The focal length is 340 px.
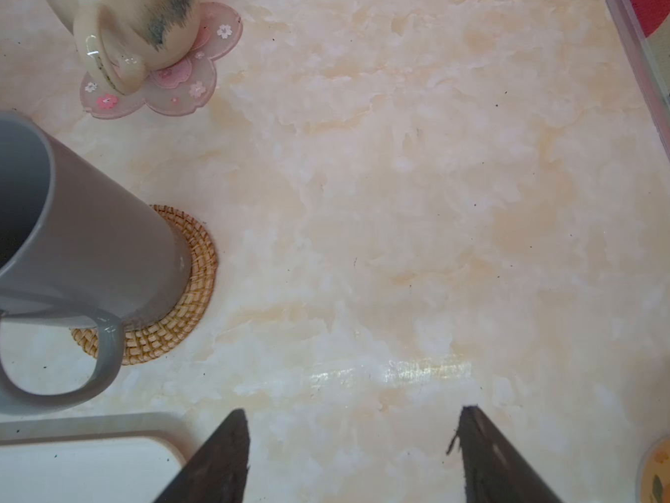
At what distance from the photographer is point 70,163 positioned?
0.151m

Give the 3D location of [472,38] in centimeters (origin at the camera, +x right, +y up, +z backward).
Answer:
(12.4, 17.8, -28.5)

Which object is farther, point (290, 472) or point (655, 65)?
point (655, 65)

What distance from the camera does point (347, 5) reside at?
1.006 feet

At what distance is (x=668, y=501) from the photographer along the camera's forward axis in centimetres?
17.1

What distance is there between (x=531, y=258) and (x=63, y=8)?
0.362m

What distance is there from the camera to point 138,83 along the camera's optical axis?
0.258 metres

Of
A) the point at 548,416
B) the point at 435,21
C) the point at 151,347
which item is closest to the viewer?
the point at 548,416

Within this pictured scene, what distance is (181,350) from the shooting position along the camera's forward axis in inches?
9.38

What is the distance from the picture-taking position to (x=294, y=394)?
0.223m

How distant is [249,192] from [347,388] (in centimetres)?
15.2

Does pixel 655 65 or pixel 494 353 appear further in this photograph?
pixel 655 65

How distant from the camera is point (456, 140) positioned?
26.0 cm

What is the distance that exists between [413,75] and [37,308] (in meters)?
0.286

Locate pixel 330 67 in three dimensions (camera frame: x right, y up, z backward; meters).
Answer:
(-0.003, 0.152, -0.289)

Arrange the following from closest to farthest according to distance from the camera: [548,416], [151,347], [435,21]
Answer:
[548,416], [151,347], [435,21]

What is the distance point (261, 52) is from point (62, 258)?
0.235 m

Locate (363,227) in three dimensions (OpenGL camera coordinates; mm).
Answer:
(22, 17, -248)

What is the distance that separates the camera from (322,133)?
0.273 meters

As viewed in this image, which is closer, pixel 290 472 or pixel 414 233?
pixel 290 472

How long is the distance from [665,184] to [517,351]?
0.167 meters

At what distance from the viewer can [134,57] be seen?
0.824 ft

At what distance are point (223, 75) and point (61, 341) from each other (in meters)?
0.231
